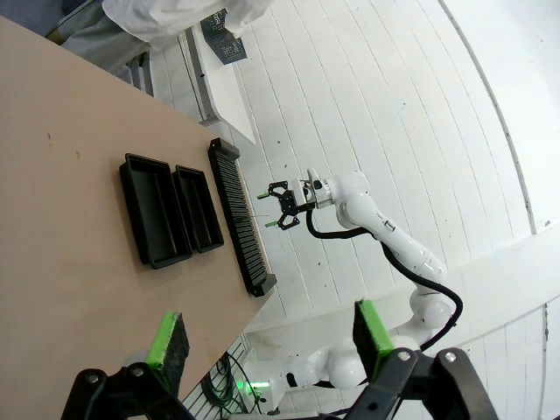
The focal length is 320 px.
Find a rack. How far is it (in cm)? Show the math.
Pixel: (238, 218)
Endpoints: (218, 138), (264, 295)
Size in the image = sqrt((264 - 218)**2 + (295 - 138)**2) = 164 px
Physical size ~ 47.8 cm
Depth = focal length * physical size / size in the image = 320 * 47.8 / 164 = 93.3 cm
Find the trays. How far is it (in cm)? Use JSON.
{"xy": [156, 211], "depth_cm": 55.3}
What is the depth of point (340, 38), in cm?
206.0
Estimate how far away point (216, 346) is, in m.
0.609
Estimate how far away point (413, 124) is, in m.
1.951
